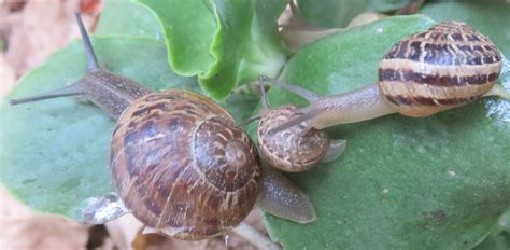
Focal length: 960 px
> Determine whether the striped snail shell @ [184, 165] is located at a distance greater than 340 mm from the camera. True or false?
false
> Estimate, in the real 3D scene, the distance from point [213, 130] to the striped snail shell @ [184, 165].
Somewhere around 0.9 cm.
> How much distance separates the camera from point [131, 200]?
Somewhere near 18.6 cm.
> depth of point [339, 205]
Depth: 18.6 cm.
